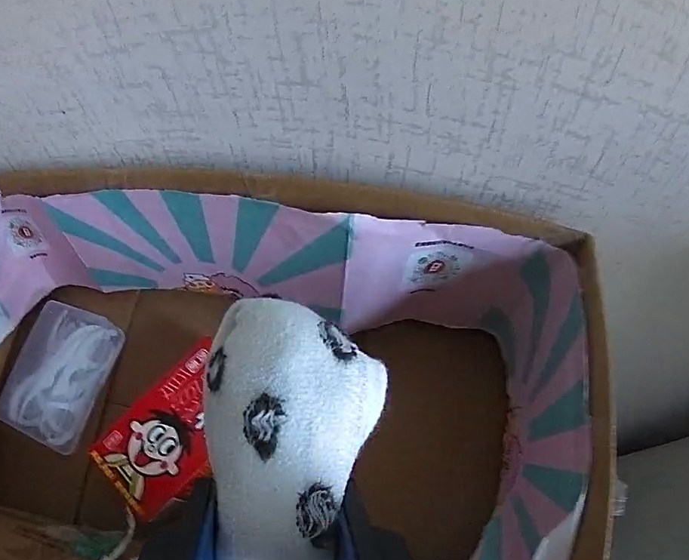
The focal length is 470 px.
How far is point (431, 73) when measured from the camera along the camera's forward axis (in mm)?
158

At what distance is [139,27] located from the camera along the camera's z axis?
0.146m

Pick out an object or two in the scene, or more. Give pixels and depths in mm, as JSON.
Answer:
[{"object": "spotted sock", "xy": [291, 436], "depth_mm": 94}]

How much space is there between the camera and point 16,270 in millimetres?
224

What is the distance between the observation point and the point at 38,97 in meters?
0.169

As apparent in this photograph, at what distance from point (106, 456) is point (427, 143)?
20.0cm

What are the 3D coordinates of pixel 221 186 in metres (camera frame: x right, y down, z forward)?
(-0.053, -0.042, 0.198)

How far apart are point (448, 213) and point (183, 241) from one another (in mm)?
124

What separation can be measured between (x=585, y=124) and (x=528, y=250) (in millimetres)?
65

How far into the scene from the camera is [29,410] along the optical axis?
20.7 cm

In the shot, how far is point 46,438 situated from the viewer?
0.203 metres

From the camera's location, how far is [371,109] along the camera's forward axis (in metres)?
0.175

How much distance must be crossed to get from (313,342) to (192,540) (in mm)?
51

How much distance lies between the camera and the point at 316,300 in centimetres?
23.9

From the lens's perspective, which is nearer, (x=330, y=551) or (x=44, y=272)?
(x=330, y=551)

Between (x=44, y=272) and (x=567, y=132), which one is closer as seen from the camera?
(x=567, y=132)

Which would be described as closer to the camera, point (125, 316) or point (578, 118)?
point (578, 118)

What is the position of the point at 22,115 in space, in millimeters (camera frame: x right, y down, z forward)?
(-149, -89, 177)
